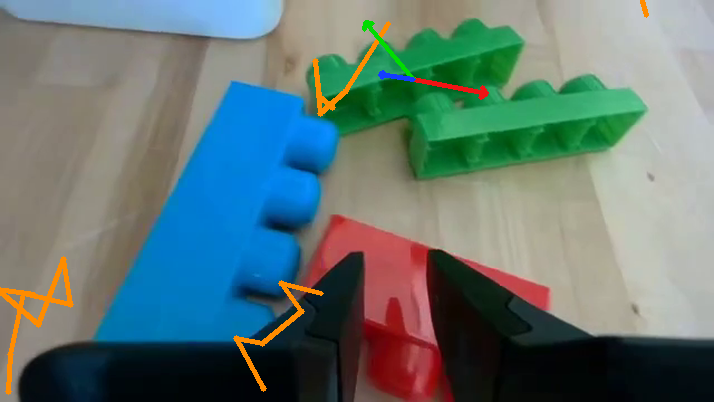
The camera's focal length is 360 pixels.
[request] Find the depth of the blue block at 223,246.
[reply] About 0.142 metres.
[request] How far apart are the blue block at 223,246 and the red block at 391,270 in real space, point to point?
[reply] About 0.067 metres.
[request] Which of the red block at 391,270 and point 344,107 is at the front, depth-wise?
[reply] The red block at 391,270.
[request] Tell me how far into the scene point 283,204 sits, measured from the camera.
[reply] About 0.156 metres.
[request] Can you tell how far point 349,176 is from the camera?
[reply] About 0.197 metres.
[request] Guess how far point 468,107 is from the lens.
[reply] About 0.197 metres.
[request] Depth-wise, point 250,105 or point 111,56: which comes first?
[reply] Point 250,105.
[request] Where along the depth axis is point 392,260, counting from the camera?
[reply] About 0.144 metres.
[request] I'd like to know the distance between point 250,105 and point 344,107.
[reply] About 0.050 metres.
